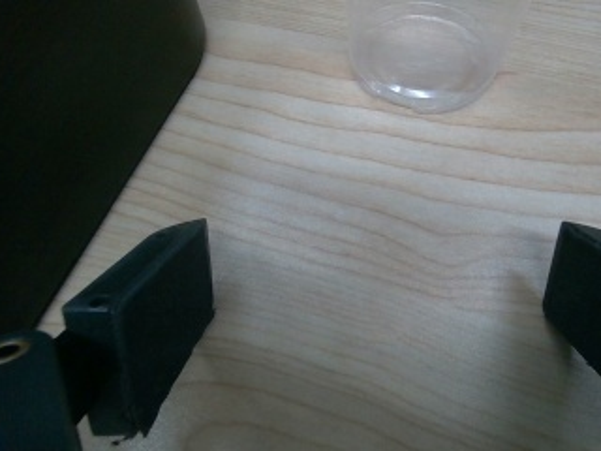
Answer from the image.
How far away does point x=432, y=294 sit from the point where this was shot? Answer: 0.099 m
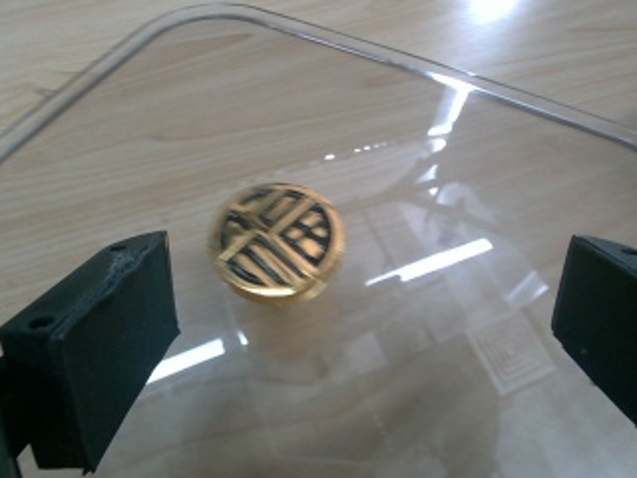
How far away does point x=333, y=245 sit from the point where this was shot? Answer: 0.107 m
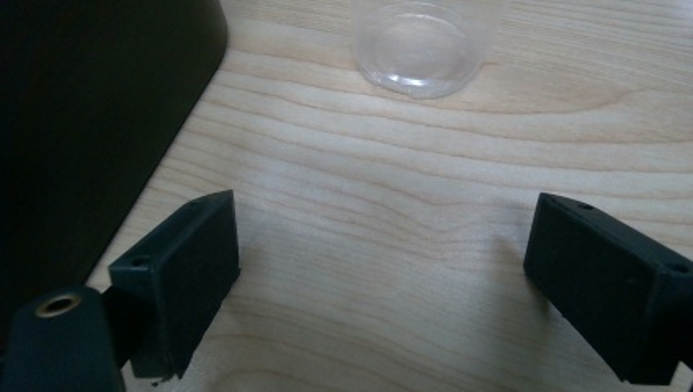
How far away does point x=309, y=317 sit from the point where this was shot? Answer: 0.094 m
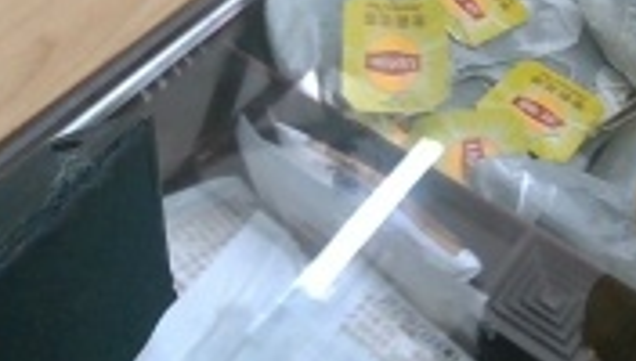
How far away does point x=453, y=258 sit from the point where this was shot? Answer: 0.163 m
